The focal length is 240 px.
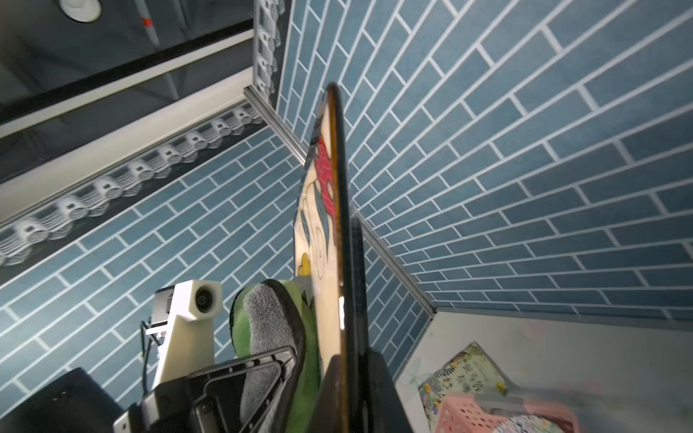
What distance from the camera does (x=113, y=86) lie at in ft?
4.444

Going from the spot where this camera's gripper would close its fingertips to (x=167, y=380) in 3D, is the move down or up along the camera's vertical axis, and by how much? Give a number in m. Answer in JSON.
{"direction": "down", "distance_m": 0.051}

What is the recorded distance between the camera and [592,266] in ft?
1.415

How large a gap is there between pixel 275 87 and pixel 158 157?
36.4cm

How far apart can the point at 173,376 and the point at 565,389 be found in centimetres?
57.4

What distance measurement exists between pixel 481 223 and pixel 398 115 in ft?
0.923

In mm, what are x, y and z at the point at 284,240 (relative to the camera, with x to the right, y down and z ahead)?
(-197, 46, 740)

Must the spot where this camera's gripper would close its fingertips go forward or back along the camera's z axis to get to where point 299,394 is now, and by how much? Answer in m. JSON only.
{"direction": "forward", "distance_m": 0.057}

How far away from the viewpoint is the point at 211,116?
2.370 feet

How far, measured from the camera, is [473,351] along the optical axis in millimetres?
605

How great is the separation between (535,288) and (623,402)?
218 mm

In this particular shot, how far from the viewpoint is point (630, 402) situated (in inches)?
13.73

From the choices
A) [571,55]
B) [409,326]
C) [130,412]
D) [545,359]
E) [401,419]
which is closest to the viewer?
[401,419]

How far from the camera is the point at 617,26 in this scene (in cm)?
25.7

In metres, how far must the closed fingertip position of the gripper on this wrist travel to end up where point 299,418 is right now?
0.087

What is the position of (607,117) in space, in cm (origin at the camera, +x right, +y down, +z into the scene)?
(32.3, -12.5, 30.4)

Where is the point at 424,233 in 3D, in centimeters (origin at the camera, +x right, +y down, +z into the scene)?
(20.9, 2.4, 67.7)

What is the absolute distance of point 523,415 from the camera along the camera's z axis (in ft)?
1.179

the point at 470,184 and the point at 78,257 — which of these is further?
the point at 78,257

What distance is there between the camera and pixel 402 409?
6.6 centimetres

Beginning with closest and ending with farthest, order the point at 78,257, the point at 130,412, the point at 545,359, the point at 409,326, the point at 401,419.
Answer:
the point at 401,419 < the point at 130,412 < the point at 545,359 < the point at 78,257 < the point at 409,326

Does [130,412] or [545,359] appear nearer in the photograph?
[130,412]

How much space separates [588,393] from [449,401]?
8.52 inches

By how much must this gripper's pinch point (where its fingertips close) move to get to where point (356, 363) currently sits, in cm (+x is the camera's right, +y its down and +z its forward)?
(0.2, -1.0, -1.9)

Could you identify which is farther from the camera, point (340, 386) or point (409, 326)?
point (409, 326)

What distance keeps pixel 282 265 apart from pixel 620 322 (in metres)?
0.742

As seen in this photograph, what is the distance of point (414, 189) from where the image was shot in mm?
601
